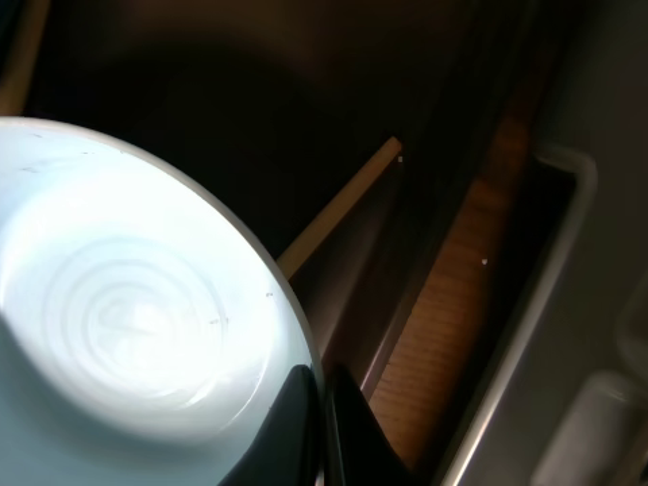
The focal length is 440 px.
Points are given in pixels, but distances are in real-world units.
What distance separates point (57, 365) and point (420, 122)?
0.130 m

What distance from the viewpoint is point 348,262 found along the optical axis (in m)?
0.137

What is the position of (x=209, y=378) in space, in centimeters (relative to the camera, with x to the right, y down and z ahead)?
(-3.5, 4.2, 13.4)

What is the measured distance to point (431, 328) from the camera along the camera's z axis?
14.6 centimetres

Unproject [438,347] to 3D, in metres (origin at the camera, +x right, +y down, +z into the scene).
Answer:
(0.038, 0.035, 0.148)

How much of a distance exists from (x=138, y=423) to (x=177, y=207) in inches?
2.87

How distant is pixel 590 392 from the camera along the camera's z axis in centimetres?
14.8

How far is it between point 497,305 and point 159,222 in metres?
0.108

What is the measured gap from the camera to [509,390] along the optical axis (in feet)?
0.487

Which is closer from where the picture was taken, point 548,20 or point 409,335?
point 548,20

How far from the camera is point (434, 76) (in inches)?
4.87

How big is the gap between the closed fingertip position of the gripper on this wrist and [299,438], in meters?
0.030

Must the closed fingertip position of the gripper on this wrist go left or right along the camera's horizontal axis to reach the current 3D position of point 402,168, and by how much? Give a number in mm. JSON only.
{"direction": "right", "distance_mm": 26}

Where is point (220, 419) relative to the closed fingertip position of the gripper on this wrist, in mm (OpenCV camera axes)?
(-29, 20, 40)

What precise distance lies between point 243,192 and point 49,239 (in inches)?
2.13

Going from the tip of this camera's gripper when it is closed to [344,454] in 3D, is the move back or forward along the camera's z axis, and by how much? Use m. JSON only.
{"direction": "back", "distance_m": 0.033}

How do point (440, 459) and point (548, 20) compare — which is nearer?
point (548, 20)

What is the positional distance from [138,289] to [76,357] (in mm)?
29

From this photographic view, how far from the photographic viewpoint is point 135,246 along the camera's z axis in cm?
12.2

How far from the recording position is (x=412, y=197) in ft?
0.436

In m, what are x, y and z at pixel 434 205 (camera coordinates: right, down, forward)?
(0.033, -0.011, 0.134)

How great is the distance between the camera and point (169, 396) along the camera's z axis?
0.448ft

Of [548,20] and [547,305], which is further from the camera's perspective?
[547,305]

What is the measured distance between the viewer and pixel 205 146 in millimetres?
125

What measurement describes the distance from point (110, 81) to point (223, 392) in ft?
0.315
